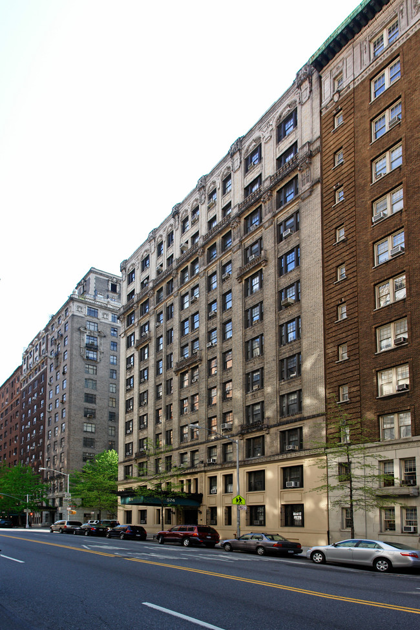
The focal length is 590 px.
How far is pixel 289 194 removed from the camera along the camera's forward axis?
46.2m

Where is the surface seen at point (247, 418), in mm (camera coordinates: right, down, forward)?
(2956, 8226, 46688)

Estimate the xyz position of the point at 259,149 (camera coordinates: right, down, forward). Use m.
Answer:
(4.30, -14.39, 51.06)

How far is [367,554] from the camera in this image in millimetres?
23125

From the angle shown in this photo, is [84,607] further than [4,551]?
No

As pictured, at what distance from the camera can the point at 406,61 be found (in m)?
35.9

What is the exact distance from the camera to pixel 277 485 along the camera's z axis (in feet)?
137

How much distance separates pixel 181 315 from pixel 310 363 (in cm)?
2297

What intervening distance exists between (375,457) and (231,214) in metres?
27.7

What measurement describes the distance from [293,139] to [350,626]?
135ft

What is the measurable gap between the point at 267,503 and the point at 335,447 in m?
11.7

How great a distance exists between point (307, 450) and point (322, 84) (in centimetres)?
2662

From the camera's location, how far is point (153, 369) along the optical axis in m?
64.8

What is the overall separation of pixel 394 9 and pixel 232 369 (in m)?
28.7

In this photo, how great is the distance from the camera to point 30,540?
134ft

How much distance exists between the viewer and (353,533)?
31.0 meters

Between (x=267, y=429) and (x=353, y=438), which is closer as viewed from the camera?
(x=353, y=438)

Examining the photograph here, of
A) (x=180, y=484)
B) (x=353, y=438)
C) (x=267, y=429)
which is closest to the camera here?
(x=353, y=438)

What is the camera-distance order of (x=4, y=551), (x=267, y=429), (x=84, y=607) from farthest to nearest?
(x=267, y=429) → (x=4, y=551) → (x=84, y=607)

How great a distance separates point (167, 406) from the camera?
60.6 metres

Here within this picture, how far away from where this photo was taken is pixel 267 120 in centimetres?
4988

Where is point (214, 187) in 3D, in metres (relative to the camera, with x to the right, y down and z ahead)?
(0.41, -12.54, 57.50)

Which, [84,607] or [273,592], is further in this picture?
[273,592]
